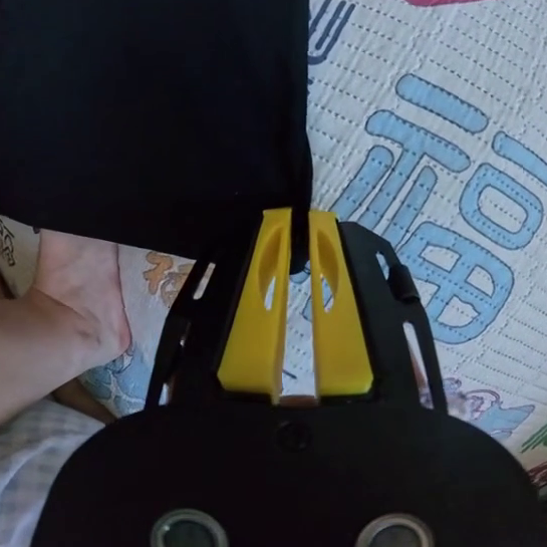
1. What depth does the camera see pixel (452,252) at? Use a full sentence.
Seen from the camera, pixel (452,252) lies at a depth of 128 millimetres.
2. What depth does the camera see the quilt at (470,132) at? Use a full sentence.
Seen from the camera, the quilt at (470,132) lies at a depth of 104 millimetres.
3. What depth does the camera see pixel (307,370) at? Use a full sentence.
Seen from the camera, pixel (307,370) lies at a depth of 180 millimetres.
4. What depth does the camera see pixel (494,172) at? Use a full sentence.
Seen from the camera, pixel (494,172) lies at a depth of 106 millimetres.
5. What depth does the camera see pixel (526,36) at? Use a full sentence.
Seen from the camera, pixel (526,36) lies at a depth of 72 millimetres.
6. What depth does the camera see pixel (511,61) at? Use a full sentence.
Seen from the camera, pixel (511,61) lies at a depth of 81 millimetres.
